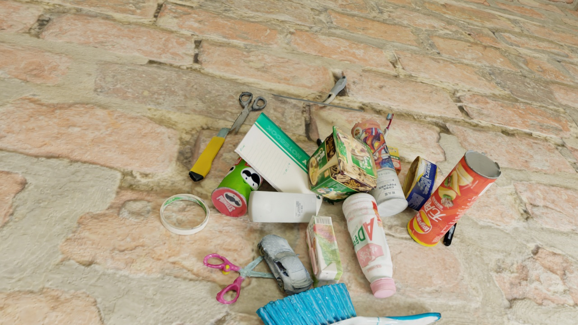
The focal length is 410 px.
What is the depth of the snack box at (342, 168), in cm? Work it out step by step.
Edge pixels: (335, 126), (335, 201)
True size across the view ~ 15.3 cm
Size in pixels = 201 - 126 = 75 px
Distance = focal length * true size / size in pixels = 410 * 15.3 / 75 = 83.6 cm
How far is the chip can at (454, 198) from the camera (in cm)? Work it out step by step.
Edge pixels: (488, 157), (418, 243)
True size across the view ~ 21.1 cm
Size in pixels = sqrt((488 - 418)**2 + (243 - 157)**2) = 111 px
Distance = focal length * true size / size in pixels = 410 * 21.1 / 111 = 77.9 cm
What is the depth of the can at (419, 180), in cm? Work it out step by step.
Edge pixels: (429, 161), (407, 206)
True size across the view ~ 11.1 cm
Size in pixels = sqrt((429 - 407)**2 + (206 - 161)**2) = 50 px
Distance = focal length * true size / size in pixels = 410 * 11.1 / 50 = 91.0 cm
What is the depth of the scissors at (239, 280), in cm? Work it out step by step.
Edge pixels: (203, 260), (274, 277)
True size across the view ~ 12.0 cm
Size in pixels = sqrt((274 - 203)**2 + (277 - 260)**2) = 73 px
Distance = focal length * true size / size in pixels = 410 * 12.0 / 73 = 67.4 cm
